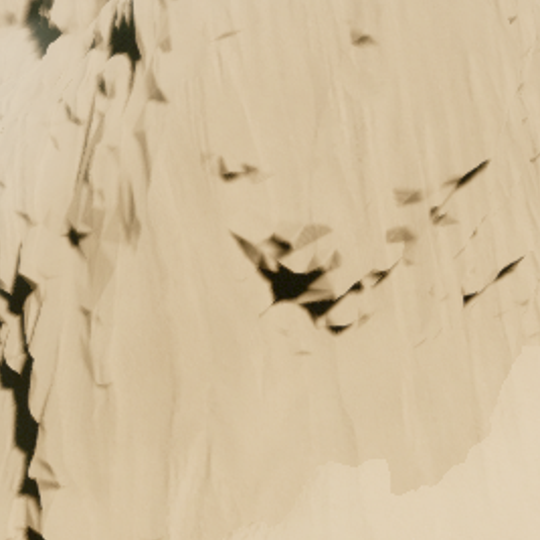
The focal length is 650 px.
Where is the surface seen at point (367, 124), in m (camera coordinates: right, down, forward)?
(1.92, -3.05, 13.96)

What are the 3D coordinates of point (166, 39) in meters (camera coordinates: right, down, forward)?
(-2.47, -5.41, 14.86)

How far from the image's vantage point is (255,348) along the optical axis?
14.5 m

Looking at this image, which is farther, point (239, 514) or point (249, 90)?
point (249, 90)

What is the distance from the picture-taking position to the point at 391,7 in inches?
564

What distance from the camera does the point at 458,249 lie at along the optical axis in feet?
48.8

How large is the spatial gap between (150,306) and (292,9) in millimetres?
7235

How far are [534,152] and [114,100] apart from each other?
10754mm

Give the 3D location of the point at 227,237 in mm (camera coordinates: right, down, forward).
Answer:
(-1005, -725, 14226)

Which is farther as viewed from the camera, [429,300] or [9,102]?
[9,102]

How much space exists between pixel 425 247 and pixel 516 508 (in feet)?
18.0

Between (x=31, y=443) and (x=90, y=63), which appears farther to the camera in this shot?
(x=90, y=63)

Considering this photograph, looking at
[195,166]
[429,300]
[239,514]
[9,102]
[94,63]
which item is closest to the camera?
[239,514]

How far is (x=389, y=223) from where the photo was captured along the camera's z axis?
553 inches

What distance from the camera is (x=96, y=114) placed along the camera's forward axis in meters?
16.3

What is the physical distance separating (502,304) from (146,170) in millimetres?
8832

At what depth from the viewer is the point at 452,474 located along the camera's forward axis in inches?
549

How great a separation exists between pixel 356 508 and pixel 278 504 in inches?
59.4

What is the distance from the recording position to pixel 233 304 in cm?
1427

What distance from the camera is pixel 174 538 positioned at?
40.3 ft

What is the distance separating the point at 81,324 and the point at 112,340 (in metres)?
1.35

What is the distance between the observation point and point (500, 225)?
15.5m

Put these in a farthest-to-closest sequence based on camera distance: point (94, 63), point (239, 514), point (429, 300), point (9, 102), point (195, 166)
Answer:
point (9, 102) → point (94, 63) → point (429, 300) → point (195, 166) → point (239, 514)
